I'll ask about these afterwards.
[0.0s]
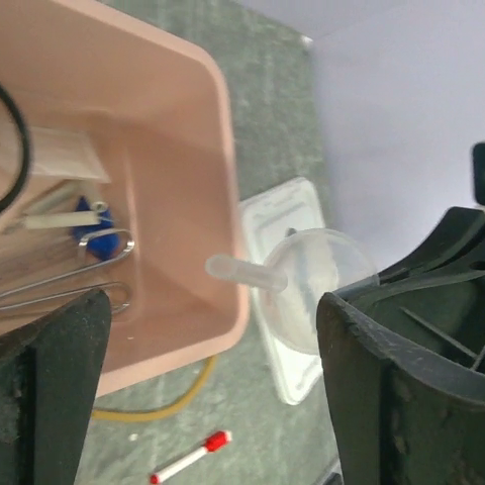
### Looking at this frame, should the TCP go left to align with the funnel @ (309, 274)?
no

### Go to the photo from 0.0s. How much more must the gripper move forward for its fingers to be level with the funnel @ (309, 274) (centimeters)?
4.4

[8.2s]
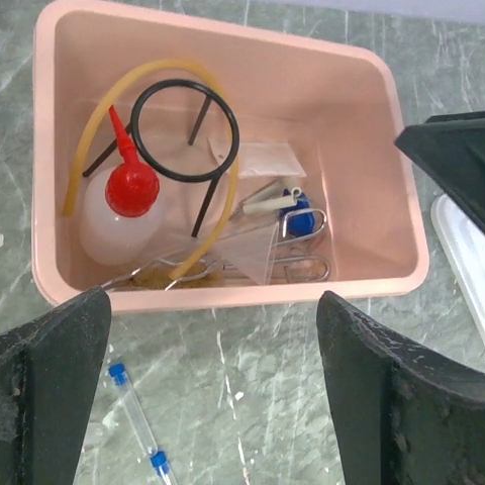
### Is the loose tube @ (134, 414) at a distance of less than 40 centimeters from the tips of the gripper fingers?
yes

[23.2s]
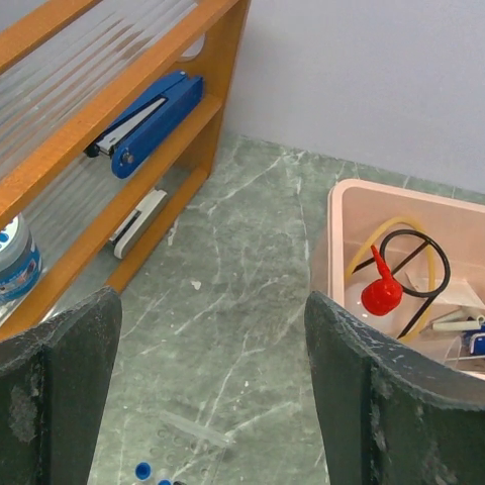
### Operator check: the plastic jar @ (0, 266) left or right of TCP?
left

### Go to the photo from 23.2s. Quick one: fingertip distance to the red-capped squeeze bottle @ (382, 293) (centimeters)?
32.2

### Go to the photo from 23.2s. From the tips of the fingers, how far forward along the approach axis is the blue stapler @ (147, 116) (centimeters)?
28.8

